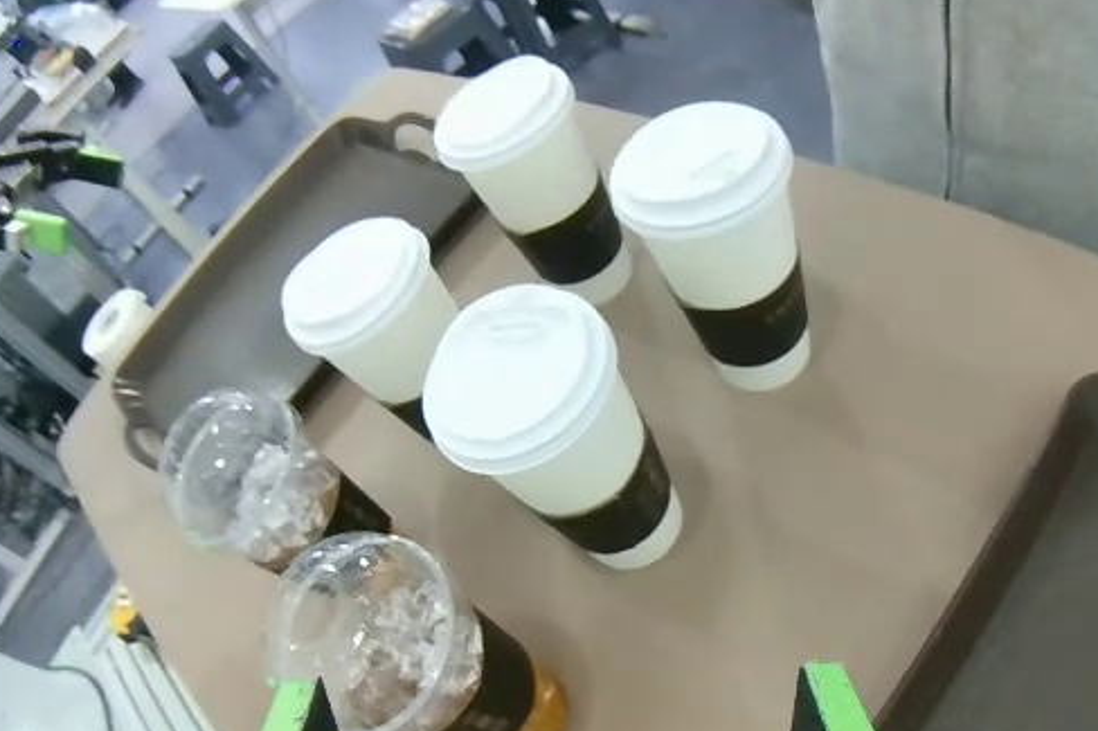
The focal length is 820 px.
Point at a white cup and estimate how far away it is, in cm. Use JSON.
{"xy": [367, 307], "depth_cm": 39.1}
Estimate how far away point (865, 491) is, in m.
0.440
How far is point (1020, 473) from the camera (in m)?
0.415
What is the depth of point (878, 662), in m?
0.392
